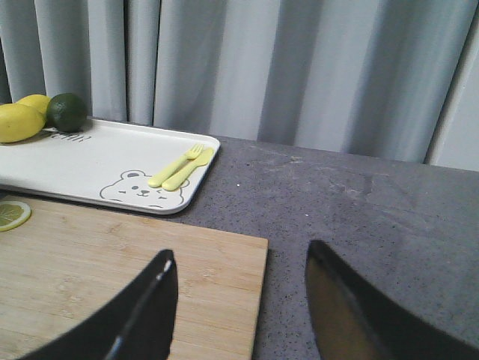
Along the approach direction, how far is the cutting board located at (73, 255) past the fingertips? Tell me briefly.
About 0.221 m.
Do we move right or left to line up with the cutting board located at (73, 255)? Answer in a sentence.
The answer is left.
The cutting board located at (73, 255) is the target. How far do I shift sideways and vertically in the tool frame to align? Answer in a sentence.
The gripper should go 0.169 m left and 0.139 m down.
